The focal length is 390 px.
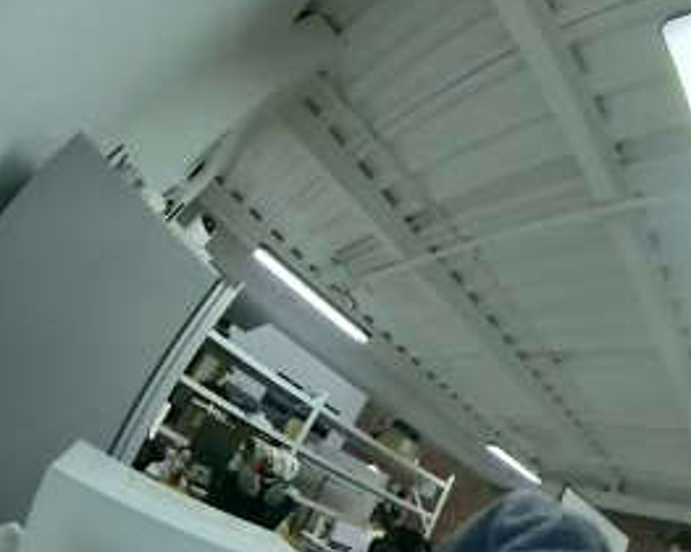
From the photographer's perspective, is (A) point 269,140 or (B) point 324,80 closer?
(B) point 324,80

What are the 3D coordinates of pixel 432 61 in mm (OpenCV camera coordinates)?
(323, -1020, 1916)

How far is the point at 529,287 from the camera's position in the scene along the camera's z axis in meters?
2.542

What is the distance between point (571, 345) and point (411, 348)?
75.96 inches

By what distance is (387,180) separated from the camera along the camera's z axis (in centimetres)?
266.8

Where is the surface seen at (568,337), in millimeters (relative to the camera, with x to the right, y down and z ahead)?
(1612, 385, 2631)

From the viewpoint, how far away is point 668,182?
1.457m

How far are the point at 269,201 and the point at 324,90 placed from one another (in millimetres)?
1407

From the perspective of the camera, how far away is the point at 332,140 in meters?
2.649

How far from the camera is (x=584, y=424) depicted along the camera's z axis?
3424 millimetres

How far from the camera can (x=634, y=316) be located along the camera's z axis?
2.073 meters

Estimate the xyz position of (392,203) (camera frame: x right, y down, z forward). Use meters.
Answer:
(0.293, -0.480, 2.803)

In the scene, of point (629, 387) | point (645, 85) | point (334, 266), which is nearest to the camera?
point (645, 85)

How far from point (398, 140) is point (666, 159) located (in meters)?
1.421

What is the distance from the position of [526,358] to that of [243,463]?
94.55 inches

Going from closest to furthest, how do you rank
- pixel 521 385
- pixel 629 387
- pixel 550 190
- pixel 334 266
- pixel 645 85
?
pixel 645 85, pixel 550 190, pixel 629 387, pixel 521 385, pixel 334 266

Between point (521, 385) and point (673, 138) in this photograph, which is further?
point (521, 385)

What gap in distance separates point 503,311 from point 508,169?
1244mm

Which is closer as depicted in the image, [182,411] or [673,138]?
[673,138]

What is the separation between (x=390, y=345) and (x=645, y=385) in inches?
106.11

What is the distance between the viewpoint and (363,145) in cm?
258.4

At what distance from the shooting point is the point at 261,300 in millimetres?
4184

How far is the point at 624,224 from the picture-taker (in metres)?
1.548
